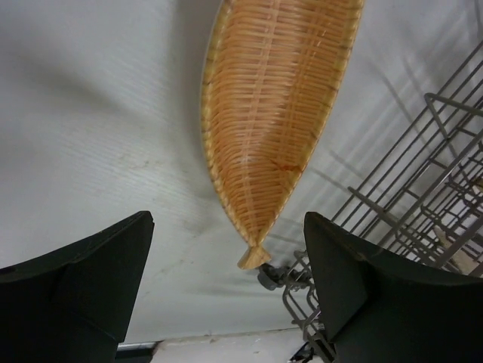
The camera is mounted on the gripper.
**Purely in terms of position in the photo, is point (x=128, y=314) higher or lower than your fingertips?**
lower

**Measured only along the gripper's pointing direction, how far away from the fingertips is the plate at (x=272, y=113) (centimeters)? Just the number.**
10.3

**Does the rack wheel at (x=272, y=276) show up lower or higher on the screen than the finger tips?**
lower

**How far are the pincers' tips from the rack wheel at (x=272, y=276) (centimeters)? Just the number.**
21.5

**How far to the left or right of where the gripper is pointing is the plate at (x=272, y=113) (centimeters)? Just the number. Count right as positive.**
2.9

